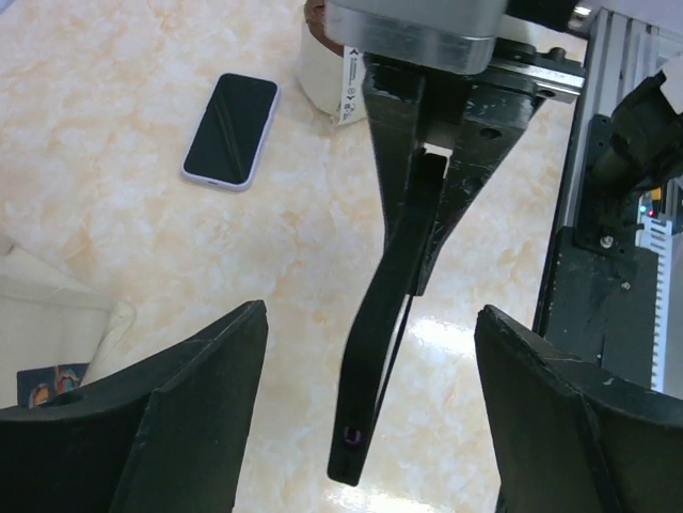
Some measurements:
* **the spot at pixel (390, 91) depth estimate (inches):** 6.2
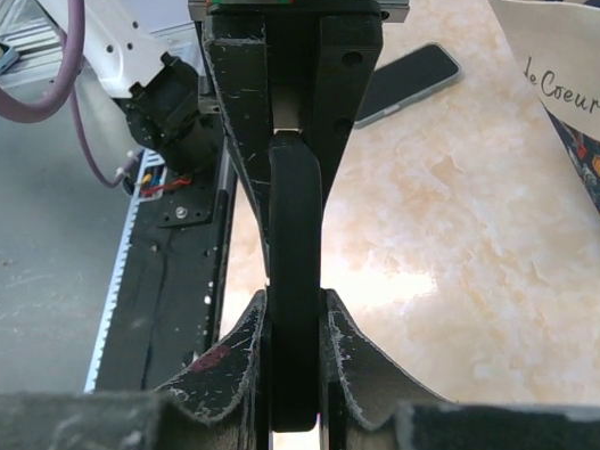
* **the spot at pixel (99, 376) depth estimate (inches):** 19.8
